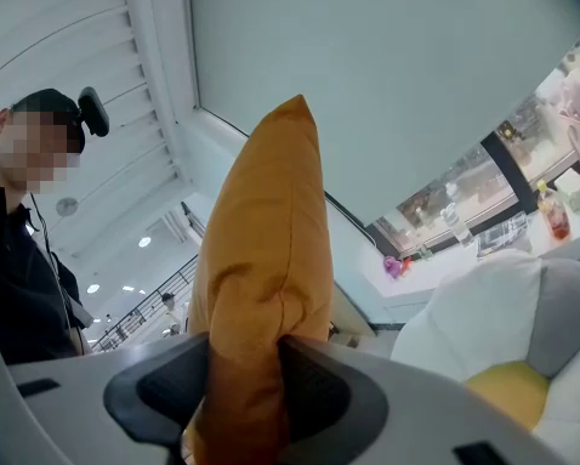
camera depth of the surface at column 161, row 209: 208.3 centimetres
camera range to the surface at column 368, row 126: 85.8 centimetres
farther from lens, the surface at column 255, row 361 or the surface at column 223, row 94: The surface at column 223, row 94
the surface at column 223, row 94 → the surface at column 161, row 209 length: 168.4 centimetres
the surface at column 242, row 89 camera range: 112.7 centimetres
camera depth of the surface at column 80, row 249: 140.7 centimetres
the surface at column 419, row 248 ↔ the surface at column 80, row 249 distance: 345.6 centimetres
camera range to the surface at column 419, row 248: 104.2 centimetres
